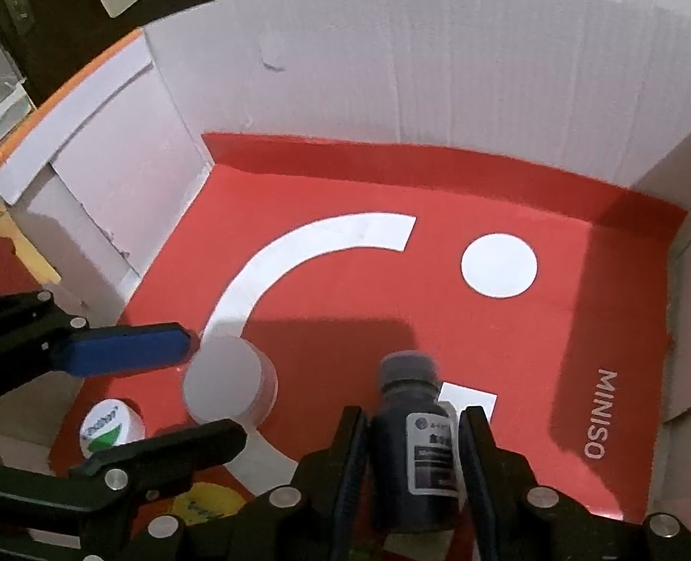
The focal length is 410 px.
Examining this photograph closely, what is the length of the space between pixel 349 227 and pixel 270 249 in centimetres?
4.0

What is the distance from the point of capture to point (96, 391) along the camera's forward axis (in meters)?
0.177

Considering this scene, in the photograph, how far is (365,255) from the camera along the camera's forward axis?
18.5cm

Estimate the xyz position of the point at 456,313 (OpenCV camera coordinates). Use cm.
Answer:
(4.4, 1.3, 15.8)

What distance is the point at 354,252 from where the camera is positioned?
0.613 feet

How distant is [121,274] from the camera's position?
0.687 ft

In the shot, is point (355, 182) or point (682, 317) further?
point (355, 182)

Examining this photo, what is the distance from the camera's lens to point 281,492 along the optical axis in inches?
3.08

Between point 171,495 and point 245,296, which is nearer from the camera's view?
point 171,495

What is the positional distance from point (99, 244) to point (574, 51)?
0.758 ft

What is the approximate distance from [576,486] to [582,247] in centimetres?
10.1

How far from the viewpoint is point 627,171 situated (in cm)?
13.1

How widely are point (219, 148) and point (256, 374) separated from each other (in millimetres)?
146

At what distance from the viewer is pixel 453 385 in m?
0.143

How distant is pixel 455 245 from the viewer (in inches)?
6.89

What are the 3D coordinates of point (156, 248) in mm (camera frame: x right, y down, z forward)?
(-112, -20, 223)

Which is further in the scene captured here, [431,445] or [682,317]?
[682,317]
